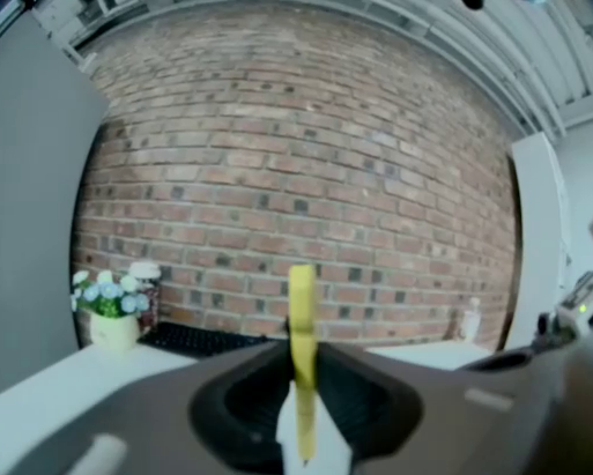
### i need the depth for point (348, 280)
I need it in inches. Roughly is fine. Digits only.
19

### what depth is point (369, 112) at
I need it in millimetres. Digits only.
532

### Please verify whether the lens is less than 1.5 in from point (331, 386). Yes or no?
No.

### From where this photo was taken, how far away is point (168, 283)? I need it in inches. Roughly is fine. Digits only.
17

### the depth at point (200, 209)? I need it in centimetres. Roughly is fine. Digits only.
45

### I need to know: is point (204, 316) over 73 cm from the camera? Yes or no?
No.

